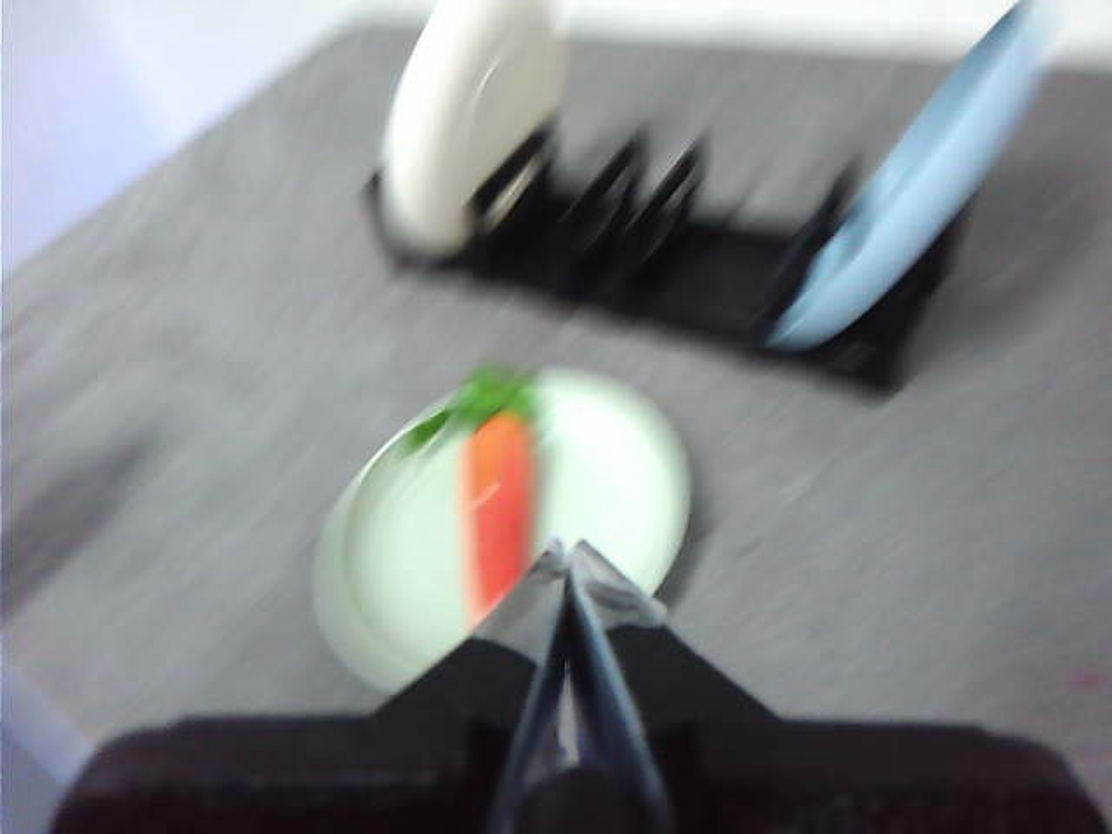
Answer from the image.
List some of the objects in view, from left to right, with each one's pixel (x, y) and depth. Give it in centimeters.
- white plate: [480, 77]; 48.2 cm
- orange carrot: [497, 476]; 43.4 cm
- white plate: [614, 475]; 45.8 cm
- blue plate: [942, 158]; 34.4 cm

